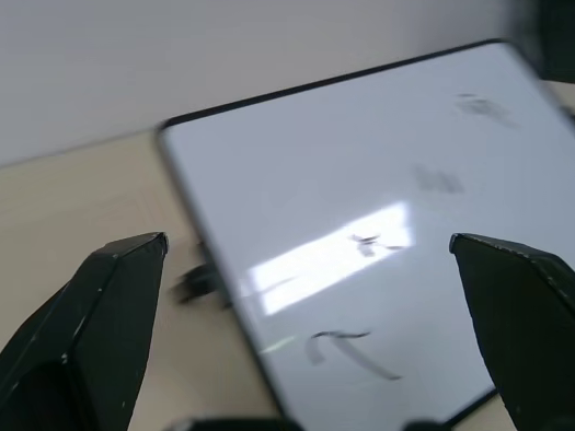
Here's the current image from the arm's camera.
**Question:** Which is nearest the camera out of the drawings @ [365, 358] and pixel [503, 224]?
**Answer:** The drawings @ [365, 358].

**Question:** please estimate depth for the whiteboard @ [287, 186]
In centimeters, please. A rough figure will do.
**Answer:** 24 centimeters.

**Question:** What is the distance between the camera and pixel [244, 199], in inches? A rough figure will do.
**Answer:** 9 inches.

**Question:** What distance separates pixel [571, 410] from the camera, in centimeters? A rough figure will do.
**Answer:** 7 centimeters.

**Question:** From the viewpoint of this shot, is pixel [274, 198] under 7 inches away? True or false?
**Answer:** False.

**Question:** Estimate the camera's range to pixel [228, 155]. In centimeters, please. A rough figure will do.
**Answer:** 23 centimeters.

